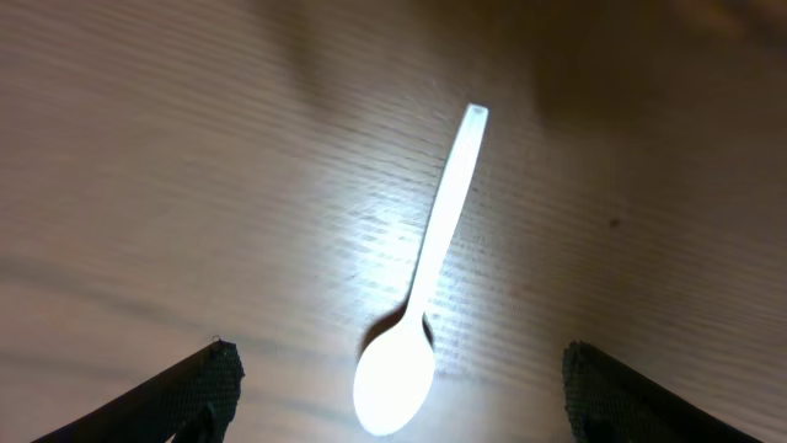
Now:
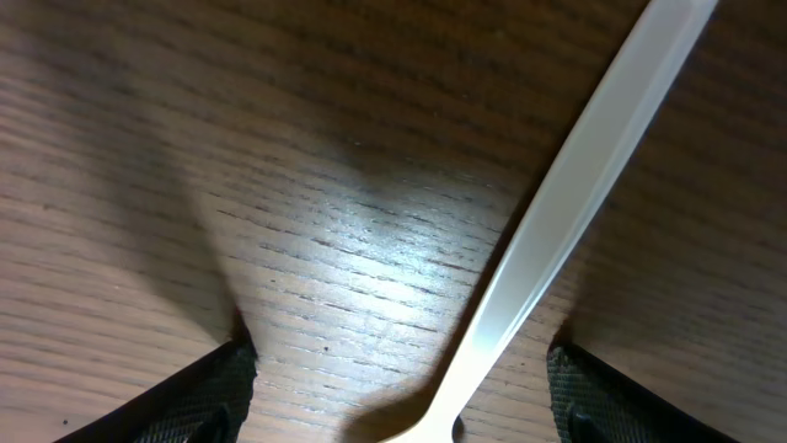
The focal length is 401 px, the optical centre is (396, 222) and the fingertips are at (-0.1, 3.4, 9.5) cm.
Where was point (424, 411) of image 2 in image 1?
[404, 312]
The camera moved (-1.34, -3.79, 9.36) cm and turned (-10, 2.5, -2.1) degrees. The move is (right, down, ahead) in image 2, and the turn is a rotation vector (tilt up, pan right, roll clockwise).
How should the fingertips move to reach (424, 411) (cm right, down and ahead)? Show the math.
Same point in image 1: (404, 312)
Lens distortion: small
Corrected for the turn = (404, 312) rotated by (10, -2.5, 2.1) degrees = (385, 240)
Parallax in y = 240 - 411 = -171 px
Pixels from centre = 240 - 222 = 18 px
Depth = (focal length * move down - pixels from centre * move ahead) / parallax = (401 * (-3.79) - 18 * 9.36) / (-171) = (-1519.79 - 168.48) / (-171) = -1688.27 / (-171) = 9.9 cm
Right of the camera = (x - centre x) * depth / focal length = (424 - 396) * 9.9 / 401 = 0.7 cm
Down from the camera = (y - centre y) * depth / focal length = (411 - 222) * 9.9 / 401 = 4.7 cm
Offset = (right, down, depth) - fingertips = (0.7, 4.7, 9.9) - (-0.1, 3.4, 9.5) = (0.8, 1.3, 0.4) cm
Between the fingers? maybe
